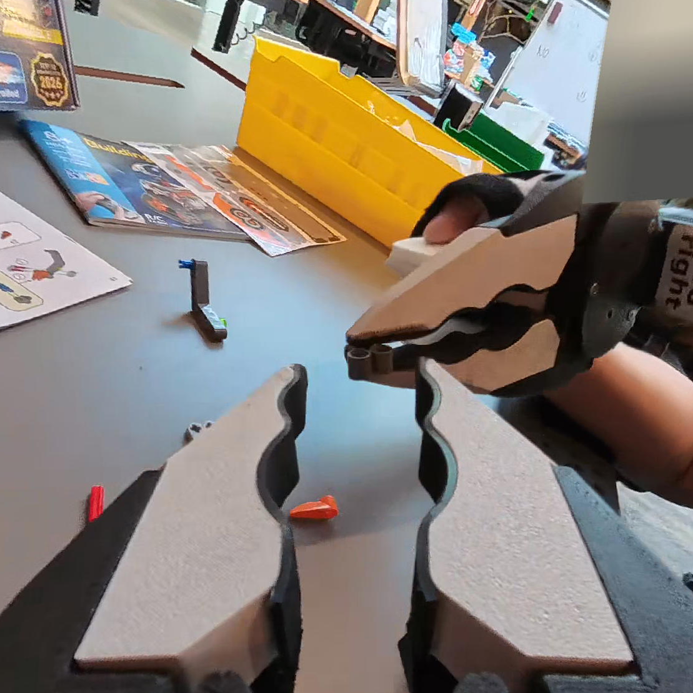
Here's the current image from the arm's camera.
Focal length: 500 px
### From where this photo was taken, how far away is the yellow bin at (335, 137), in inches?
21.3 in.

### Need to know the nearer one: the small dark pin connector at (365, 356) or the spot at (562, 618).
The spot at (562, 618).

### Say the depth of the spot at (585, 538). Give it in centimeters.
7.4 cm.

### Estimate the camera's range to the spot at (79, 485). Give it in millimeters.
188 mm.

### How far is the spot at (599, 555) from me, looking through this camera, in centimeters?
7.1 cm.

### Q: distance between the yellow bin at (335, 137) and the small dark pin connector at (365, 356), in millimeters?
434 mm.

